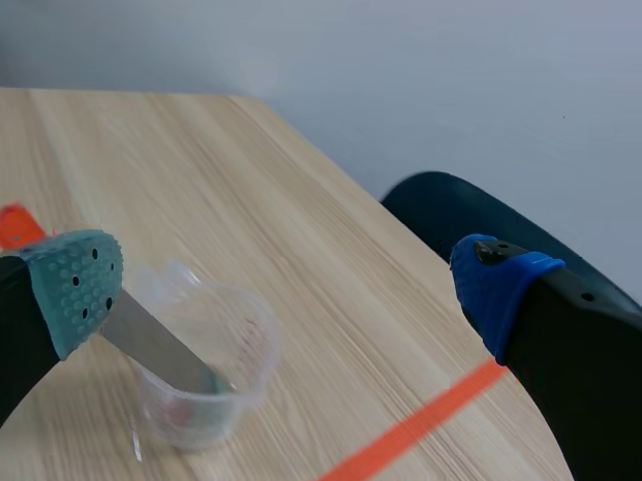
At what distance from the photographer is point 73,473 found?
0.253 m

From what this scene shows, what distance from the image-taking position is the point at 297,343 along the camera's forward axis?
381 millimetres

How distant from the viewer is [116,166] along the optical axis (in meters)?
0.512

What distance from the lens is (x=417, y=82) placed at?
795mm

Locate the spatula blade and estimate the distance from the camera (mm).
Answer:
[157,349], 253 mm

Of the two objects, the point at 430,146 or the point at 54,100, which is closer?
the point at 54,100

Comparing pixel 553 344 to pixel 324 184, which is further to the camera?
pixel 324 184

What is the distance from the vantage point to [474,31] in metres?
0.734

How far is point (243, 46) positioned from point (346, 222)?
434 mm

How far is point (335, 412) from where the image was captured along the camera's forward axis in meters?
0.338

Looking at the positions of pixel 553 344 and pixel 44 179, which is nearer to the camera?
pixel 553 344

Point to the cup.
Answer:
(203,390)

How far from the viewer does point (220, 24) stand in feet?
2.408

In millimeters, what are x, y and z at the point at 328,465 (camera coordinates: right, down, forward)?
(5, 169, 302)

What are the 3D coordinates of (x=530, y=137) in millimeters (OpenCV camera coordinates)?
(452, -222, 862)

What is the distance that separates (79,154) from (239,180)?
0.203 m

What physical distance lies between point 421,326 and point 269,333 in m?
0.222

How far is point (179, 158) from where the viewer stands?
1.865 ft

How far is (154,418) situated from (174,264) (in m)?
0.166
